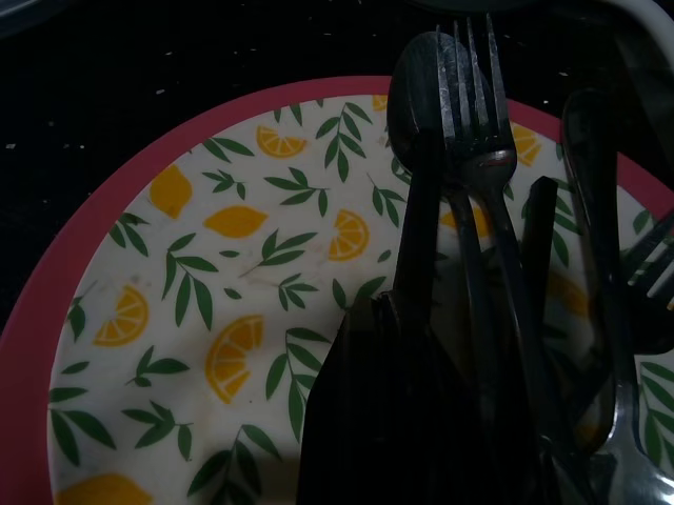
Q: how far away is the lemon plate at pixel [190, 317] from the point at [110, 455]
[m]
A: 0.040 m or so.
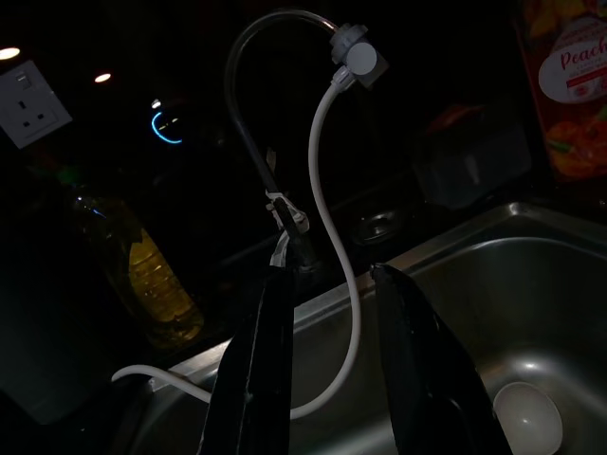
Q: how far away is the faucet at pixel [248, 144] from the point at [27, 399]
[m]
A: 0.385 m or so.
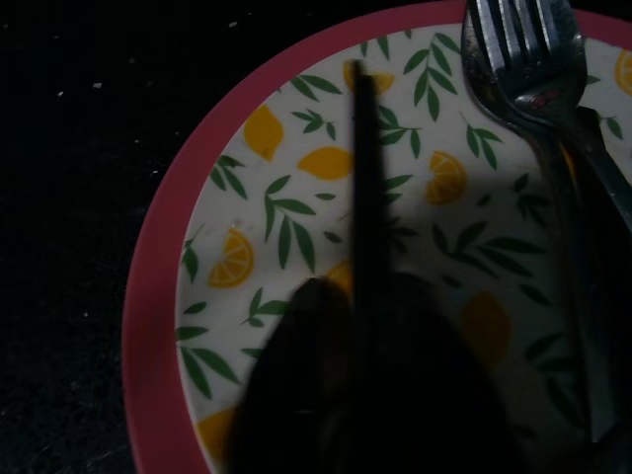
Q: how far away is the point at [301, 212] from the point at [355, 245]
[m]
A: 0.021 m or so.
